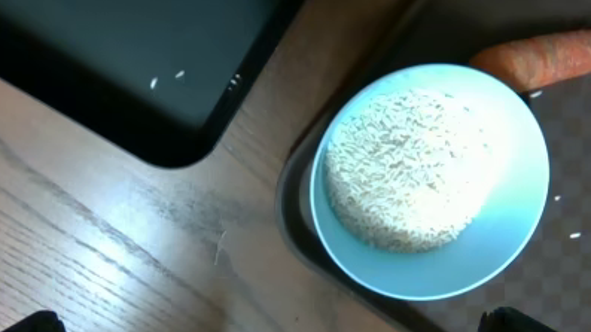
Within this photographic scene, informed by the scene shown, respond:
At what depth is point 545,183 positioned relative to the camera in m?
0.245

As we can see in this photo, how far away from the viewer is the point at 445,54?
0.901ft

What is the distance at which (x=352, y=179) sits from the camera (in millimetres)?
274

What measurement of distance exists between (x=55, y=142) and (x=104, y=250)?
6.9 centimetres

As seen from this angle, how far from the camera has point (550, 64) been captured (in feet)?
0.836

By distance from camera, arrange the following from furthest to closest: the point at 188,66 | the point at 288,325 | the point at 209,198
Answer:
the point at 288,325 > the point at 209,198 > the point at 188,66

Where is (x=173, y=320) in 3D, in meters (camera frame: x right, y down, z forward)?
(-0.076, 0.096, 0.295)

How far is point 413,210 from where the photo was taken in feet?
0.907

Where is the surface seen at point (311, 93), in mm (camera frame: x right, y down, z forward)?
(9, -41, 274)

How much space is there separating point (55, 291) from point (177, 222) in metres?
0.086

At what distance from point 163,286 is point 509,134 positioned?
0.215 metres

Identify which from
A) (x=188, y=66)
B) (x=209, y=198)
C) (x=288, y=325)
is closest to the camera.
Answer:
(x=188, y=66)

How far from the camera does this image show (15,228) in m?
0.272

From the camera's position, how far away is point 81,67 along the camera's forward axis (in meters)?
0.256

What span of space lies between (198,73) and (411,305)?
19.1cm

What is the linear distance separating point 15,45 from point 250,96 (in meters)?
0.129

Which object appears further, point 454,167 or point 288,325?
point 288,325

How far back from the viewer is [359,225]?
0.279 m

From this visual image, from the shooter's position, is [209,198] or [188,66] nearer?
[188,66]

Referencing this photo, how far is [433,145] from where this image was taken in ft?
0.889

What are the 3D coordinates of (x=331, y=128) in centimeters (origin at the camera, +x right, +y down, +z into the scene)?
(1.7, -1.8, 24.0)

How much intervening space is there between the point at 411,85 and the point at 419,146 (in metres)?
0.034

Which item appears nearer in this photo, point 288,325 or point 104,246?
point 104,246
